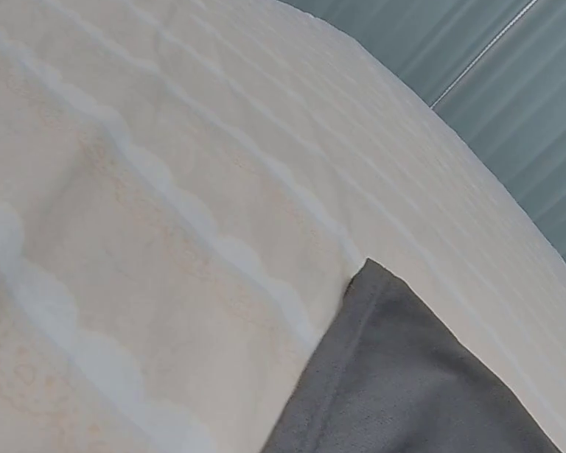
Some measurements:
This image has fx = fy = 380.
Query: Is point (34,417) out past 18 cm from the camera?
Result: no
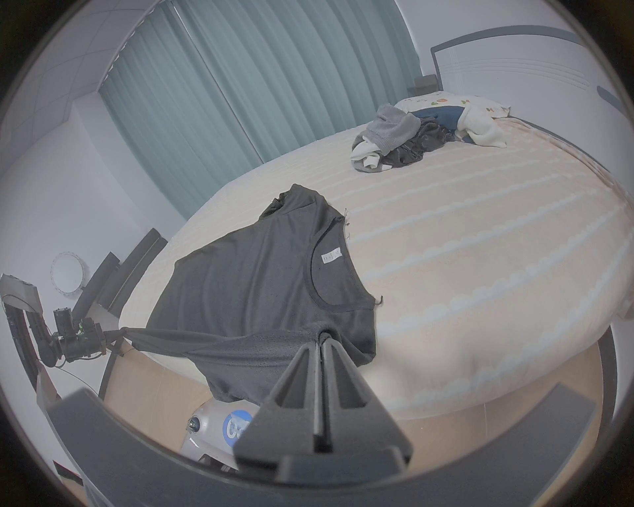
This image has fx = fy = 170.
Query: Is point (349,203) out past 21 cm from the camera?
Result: yes
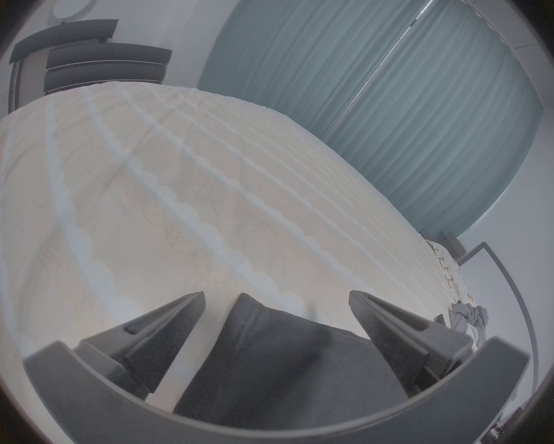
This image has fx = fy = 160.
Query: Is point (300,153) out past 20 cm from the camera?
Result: yes
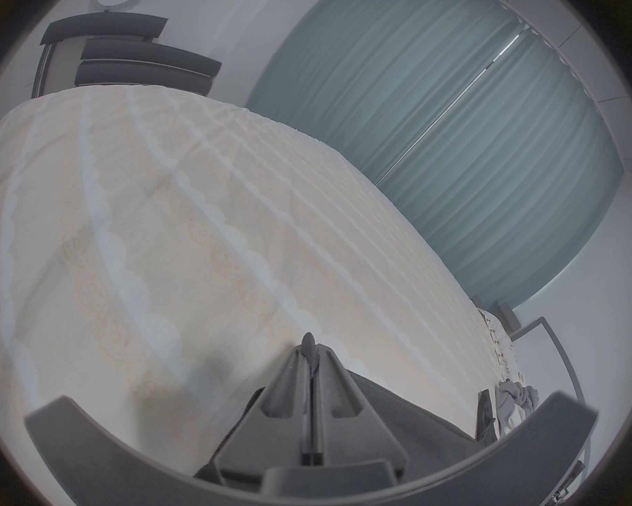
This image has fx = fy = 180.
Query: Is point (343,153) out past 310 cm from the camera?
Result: no
